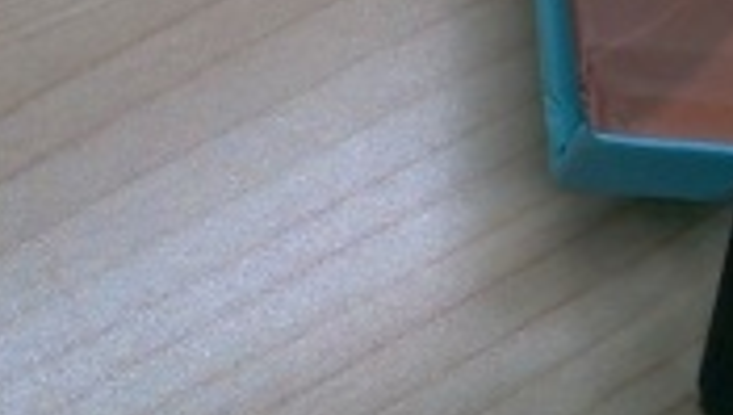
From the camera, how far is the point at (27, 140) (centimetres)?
~10.2 cm.
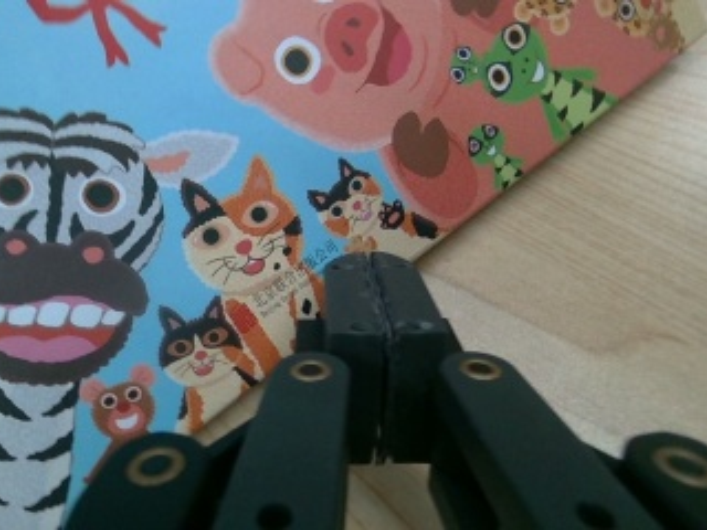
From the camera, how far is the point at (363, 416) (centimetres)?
~7.4 cm.
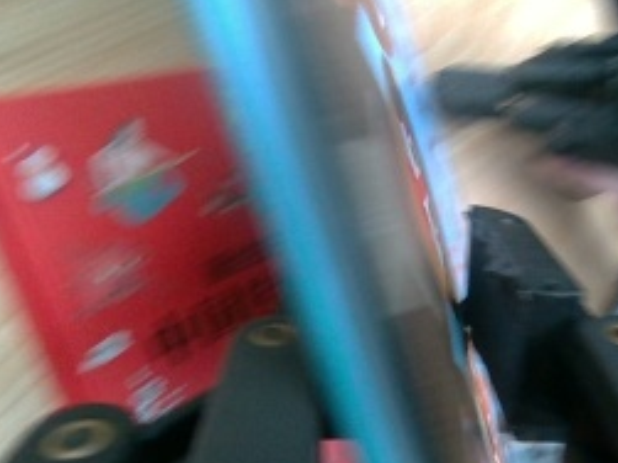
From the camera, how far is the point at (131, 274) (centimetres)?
~19.0 cm.
